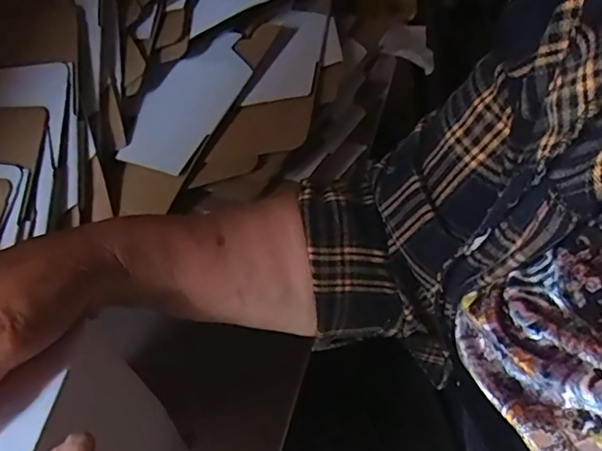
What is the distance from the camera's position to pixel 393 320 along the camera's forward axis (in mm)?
331

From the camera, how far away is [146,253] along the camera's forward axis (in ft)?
0.872

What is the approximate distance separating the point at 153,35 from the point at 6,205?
0.720 ft

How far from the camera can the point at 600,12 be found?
0.172 m

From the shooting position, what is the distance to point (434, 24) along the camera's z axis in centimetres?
108.4

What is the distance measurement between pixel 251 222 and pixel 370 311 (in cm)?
9.2

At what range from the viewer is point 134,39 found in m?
0.525

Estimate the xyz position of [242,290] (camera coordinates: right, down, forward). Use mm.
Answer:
(-32, 35, 290)

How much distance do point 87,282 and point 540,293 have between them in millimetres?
198

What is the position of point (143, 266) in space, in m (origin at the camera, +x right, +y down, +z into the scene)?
(-0.078, 0.020, 0.266)

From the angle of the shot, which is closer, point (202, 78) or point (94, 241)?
point (94, 241)

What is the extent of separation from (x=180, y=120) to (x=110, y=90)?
69 mm

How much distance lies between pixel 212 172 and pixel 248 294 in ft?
0.641

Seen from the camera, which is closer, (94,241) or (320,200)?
(94,241)

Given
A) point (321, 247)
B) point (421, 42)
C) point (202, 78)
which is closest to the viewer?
point (321, 247)

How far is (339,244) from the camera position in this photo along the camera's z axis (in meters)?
0.303

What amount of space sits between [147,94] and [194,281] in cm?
30.3

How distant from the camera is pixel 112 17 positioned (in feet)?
1.663

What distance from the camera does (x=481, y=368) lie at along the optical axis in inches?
8.84

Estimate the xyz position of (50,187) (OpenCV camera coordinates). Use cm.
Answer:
(-20.6, -3.2, 44.4)

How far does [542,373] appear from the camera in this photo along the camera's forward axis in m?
0.199

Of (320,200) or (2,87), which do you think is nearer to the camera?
(320,200)

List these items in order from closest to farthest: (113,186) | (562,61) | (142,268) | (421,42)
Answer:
(562,61) < (142,268) < (113,186) < (421,42)
